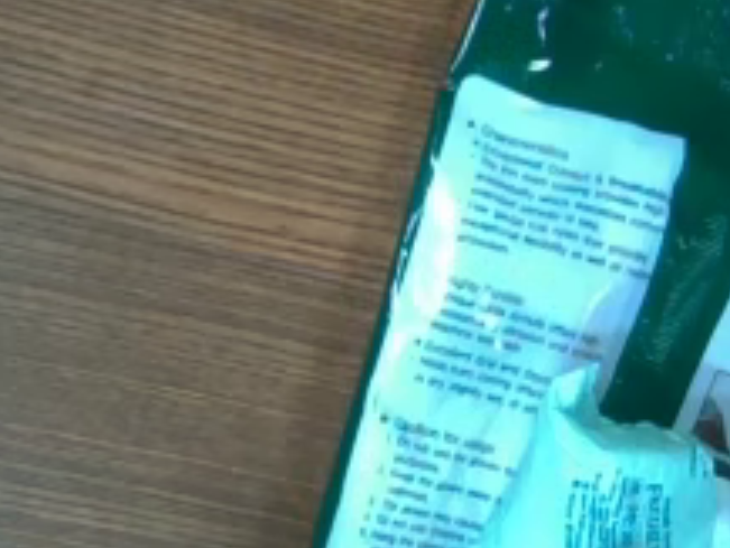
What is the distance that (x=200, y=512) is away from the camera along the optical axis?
24.8cm

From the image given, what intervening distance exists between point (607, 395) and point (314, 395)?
0.212 feet

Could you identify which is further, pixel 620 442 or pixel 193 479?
pixel 193 479

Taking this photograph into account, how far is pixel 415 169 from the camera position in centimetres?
25.4

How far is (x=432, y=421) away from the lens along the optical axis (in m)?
0.241

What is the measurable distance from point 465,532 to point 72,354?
9.5 cm

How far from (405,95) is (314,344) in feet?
0.199

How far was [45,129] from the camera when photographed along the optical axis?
0.783ft

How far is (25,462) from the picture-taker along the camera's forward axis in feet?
0.788

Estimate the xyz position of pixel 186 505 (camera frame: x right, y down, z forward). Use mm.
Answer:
(-41, 53, 247)

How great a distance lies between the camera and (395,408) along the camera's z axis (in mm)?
240

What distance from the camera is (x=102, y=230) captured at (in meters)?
0.242

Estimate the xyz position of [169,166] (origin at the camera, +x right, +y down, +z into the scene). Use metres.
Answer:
(-0.044, -0.024, 0.244)

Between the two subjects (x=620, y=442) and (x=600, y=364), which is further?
(x=600, y=364)

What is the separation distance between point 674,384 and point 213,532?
0.357 feet

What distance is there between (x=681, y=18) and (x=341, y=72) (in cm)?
7.7

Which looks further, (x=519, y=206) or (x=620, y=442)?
(x=519, y=206)

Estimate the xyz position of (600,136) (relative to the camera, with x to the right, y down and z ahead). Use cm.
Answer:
(5.1, -3.0, 24.8)

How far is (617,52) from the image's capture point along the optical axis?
0.822ft

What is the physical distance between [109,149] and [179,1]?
0.121 feet

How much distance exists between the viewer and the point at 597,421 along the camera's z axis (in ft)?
0.753
